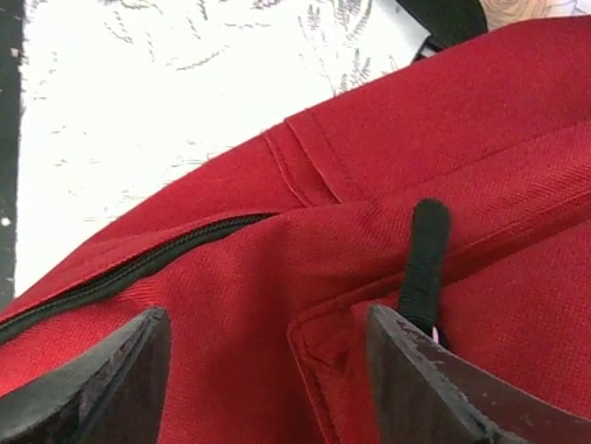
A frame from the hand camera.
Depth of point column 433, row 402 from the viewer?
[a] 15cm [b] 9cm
b
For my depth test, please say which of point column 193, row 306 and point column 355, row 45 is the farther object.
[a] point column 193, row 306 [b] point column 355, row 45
b
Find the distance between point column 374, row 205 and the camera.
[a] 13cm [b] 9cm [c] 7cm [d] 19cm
d
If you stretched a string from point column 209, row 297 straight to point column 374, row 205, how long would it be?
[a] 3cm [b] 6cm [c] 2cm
b
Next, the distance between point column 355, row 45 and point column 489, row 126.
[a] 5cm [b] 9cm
b
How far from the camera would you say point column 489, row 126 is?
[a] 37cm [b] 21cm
b
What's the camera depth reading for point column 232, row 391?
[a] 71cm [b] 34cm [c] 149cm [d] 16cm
d
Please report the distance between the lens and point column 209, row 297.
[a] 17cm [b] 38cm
a
